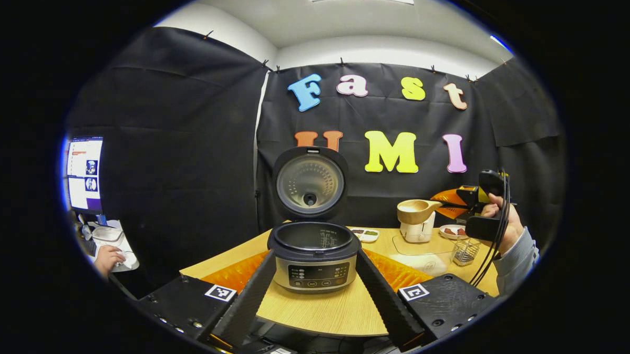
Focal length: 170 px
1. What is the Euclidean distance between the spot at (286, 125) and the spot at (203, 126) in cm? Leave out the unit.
56.4
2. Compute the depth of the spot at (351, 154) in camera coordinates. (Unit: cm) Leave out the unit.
100.0
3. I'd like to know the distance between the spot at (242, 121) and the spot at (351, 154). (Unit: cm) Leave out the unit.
76.3
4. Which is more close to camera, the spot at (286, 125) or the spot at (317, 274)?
spot at (317, 274)
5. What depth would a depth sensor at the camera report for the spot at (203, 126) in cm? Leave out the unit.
77.0
